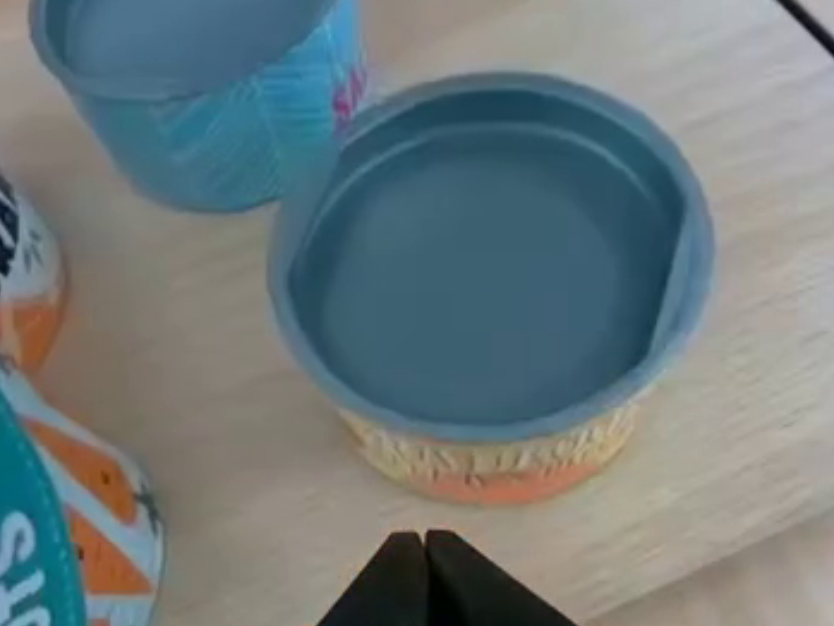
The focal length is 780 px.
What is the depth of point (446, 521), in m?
0.135
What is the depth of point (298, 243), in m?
0.121
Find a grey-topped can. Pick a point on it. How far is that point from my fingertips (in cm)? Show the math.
Where the fingertips would meet: at (416, 562), depth ~ 11.0 cm
Grey-topped can: at (212, 77), depth ~ 13.9 cm
Forward = object depth - fingertip depth = 13.9 - 11.0 = 2.9 cm
Right of the fingertips ~ -3.4 cm
Down from the fingertips ~ -8.2 cm
Distance = sqrt(forward**2 + right**2 + down**2) = sqrt(2.9**2 + (-3.4)**2 + (-8.2)**2) = 9.3 cm
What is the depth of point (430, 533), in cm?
10.5
